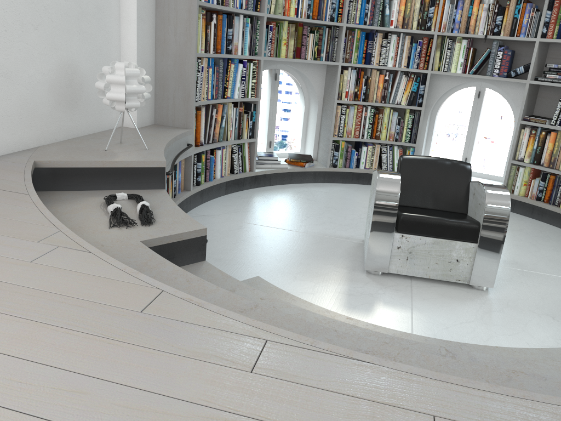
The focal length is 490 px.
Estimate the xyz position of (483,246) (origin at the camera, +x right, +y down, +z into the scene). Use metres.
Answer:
(1.26, 0.31, 3.03)

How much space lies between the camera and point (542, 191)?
15.3 ft

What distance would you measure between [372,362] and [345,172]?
4275 mm

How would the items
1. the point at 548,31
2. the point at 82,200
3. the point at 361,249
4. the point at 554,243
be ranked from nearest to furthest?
1. the point at 82,200
2. the point at 361,249
3. the point at 554,243
4. the point at 548,31

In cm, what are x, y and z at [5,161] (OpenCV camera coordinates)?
(-143, -18, 253)

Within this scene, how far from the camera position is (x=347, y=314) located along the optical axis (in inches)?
106

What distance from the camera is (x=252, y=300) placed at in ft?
6.79

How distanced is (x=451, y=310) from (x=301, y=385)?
6.73 ft

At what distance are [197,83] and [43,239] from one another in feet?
8.09

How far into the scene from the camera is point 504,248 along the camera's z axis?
388cm

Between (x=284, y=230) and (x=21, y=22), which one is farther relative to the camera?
(x=284, y=230)

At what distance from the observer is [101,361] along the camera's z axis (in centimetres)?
107

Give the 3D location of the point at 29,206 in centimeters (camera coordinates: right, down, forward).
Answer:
(-100, 4, 194)

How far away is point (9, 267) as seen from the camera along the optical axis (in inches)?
56.7

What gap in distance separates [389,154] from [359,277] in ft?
8.13

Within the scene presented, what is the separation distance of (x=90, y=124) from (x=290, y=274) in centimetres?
172

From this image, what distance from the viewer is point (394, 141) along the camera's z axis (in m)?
5.27

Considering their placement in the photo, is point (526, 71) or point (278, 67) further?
point (278, 67)

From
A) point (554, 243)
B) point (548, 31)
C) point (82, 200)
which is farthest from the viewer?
point (548, 31)

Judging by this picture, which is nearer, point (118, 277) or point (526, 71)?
point (118, 277)

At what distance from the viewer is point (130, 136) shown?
135 inches

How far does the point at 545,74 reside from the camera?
4519 millimetres

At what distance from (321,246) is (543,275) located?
1573 mm
